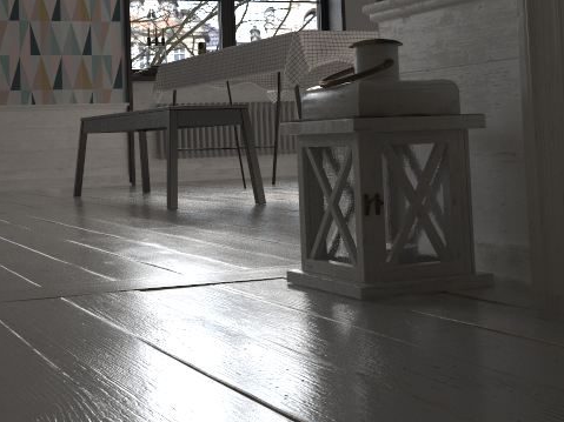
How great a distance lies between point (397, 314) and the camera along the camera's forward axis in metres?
1.74

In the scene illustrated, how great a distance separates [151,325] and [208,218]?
232 cm

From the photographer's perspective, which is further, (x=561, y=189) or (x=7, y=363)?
(x=561, y=189)

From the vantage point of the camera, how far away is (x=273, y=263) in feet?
8.16

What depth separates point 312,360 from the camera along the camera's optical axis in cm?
140

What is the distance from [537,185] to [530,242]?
11 centimetres

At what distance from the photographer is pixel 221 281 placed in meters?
2.17

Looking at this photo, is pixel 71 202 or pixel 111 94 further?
pixel 111 94

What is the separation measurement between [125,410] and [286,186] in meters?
5.37

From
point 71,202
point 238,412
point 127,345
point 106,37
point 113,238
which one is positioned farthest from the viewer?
point 106,37

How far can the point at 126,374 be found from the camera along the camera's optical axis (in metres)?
1.34

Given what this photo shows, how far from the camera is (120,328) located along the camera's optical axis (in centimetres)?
166

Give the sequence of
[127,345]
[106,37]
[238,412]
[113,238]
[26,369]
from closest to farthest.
[238,412] < [26,369] < [127,345] < [113,238] < [106,37]

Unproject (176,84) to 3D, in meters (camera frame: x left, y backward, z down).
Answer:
(0.63, -6.13, -0.75)

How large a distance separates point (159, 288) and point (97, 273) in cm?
33

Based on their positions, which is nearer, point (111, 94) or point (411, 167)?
point (411, 167)

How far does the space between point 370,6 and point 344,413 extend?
145 cm

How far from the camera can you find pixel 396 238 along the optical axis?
196cm

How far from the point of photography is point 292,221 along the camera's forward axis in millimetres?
3732

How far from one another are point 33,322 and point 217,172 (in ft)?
21.0

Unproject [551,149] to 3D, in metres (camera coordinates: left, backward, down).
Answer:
(-0.47, -1.88, -0.11)

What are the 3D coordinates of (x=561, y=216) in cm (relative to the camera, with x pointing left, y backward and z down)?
(-48, -188, 1)

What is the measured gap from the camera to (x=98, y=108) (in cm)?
737
